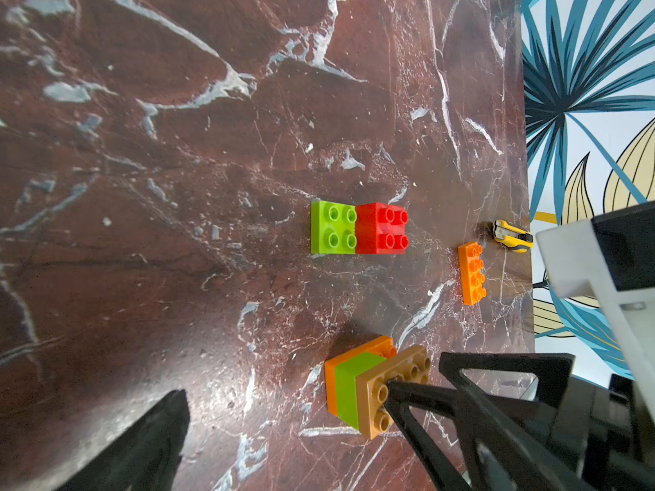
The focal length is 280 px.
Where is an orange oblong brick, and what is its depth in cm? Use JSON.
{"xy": [473, 278], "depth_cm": 31.4}
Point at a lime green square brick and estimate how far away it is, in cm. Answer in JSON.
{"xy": [333, 217], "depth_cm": 17.9}
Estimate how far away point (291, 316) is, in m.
0.17
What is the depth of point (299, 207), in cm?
17.6
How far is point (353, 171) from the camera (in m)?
0.21
